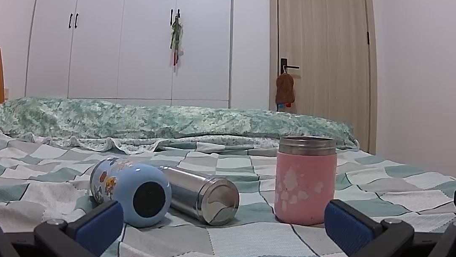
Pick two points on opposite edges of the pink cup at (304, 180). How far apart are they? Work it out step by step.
True span ≈ 8.0 cm
Edges: (275, 178), (335, 183)
Span in the image = √((335 − 275)² + (183 − 178)²) = 60 px
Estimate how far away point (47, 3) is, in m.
2.278
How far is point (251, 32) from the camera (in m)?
2.362
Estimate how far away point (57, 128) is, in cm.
115.5
